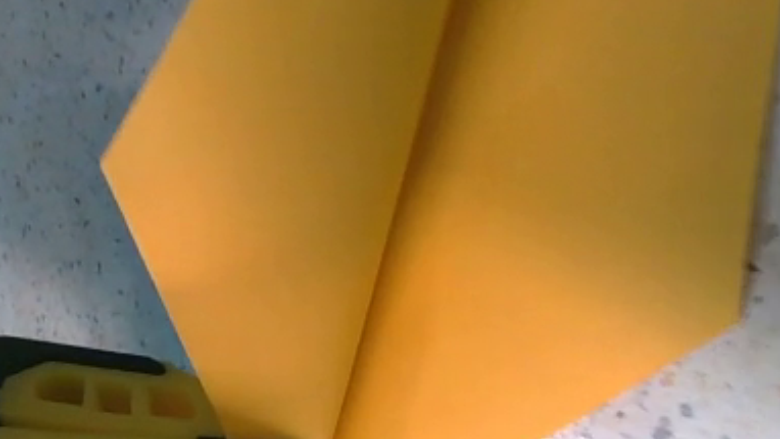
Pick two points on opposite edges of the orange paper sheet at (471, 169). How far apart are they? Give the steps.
Physical span ≈ 9.1 cm
Opposite edges: (129, 120), (749, 210)
Span in the image = √((749 - 129)² + (210 - 120)²) = 626 px
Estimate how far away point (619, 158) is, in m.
0.123
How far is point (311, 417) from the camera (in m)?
0.162
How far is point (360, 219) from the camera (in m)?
0.138
